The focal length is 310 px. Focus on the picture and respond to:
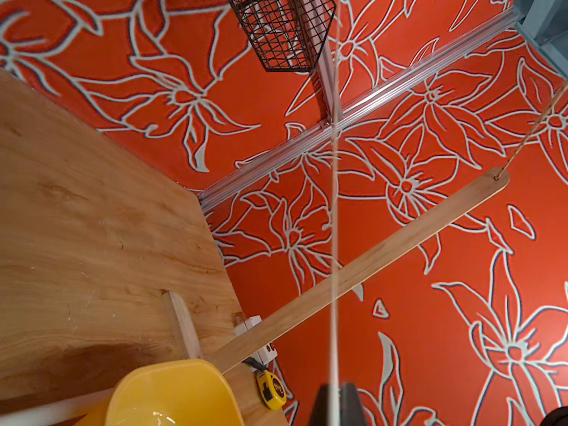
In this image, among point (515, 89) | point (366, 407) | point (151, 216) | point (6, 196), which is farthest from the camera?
point (515, 89)

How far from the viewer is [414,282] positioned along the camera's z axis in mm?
657

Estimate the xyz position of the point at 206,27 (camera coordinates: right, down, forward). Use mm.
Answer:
(-112, -265, 511)

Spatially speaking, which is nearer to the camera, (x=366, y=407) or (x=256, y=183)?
(x=366, y=407)

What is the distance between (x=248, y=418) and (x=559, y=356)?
1.980 ft

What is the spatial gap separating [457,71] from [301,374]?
81.0cm

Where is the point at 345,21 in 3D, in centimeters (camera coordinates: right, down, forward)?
(12.1, -34.3, 59.2)

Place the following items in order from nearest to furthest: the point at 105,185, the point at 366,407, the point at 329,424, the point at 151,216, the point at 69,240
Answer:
the point at 329,424 → the point at 69,240 → the point at 105,185 → the point at 151,216 → the point at 366,407

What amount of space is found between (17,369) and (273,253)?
54.6cm

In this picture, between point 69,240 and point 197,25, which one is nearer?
point 69,240

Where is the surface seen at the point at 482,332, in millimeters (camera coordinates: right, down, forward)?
(417, 235, 586)

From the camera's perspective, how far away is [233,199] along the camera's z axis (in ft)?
2.789

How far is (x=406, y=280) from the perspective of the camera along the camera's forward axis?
2.177ft

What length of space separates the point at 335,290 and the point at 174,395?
0.192 m

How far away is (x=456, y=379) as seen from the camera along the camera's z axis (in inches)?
22.81

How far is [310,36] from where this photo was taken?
0.563 m

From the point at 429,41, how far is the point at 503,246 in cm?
49.8

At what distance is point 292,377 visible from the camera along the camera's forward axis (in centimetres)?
68.2

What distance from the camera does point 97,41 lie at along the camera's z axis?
47.4 cm

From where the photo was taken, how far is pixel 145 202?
551 mm

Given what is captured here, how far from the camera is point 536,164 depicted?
0.643m

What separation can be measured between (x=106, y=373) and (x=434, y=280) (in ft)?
1.950

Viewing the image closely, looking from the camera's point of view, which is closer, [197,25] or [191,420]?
[191,420]
